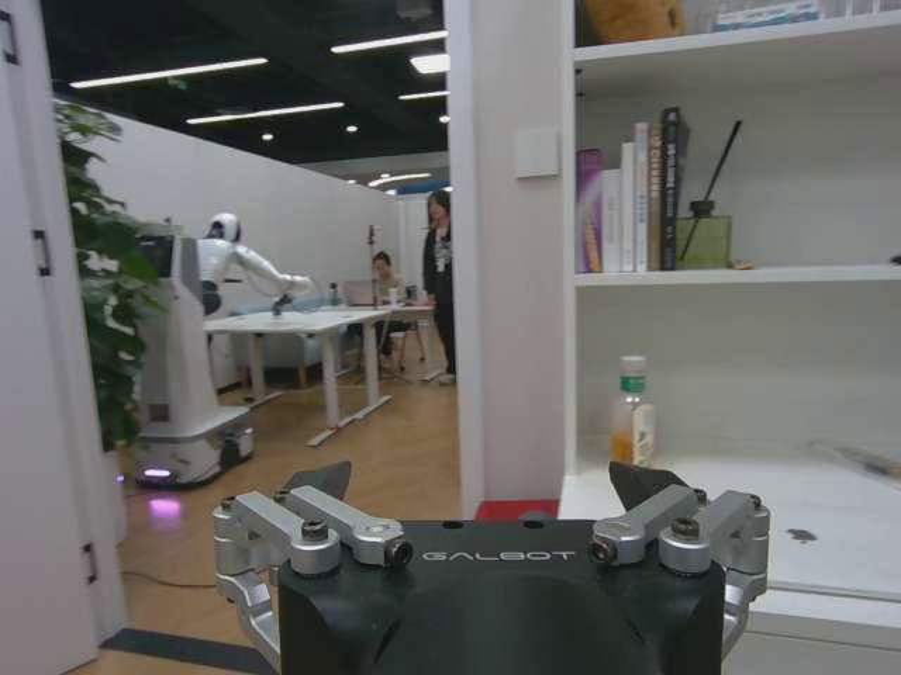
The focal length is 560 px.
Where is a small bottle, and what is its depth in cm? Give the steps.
Location: (634, 414)
Endpoints: (613, 409), (654, 411)
Size in the image = sqrt((654 - 613)^2 + (411 - 409)^2) = 41 px
Actual size ≈ 6.6 cm
Depth = focal length * actual size / size in the image = 560 * 6.6 / 41 = 90.1 cm
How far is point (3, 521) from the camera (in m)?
1.423
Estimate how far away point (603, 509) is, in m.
0.822
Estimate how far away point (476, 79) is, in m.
1.119
